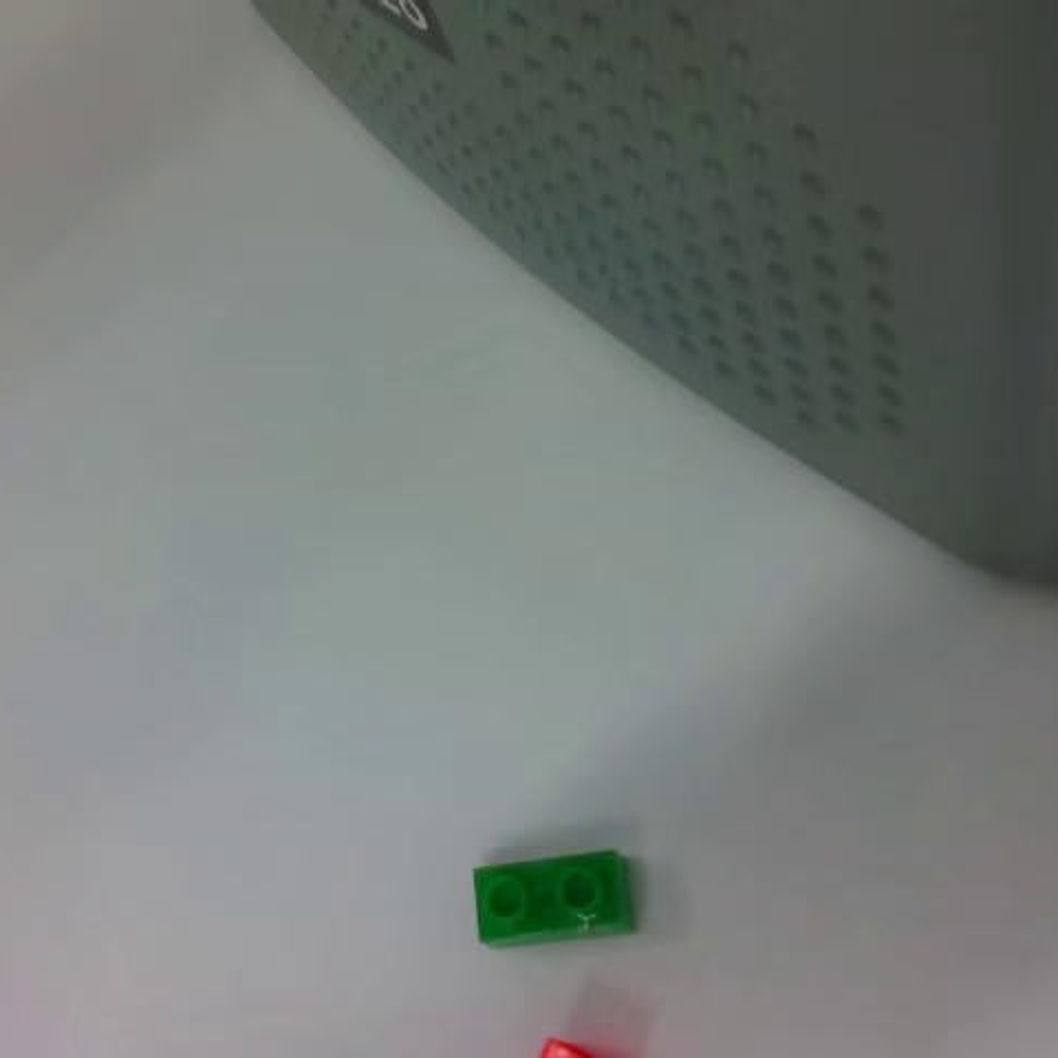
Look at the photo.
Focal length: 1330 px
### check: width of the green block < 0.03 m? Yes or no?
yes

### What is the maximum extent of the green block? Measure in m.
0.032 m

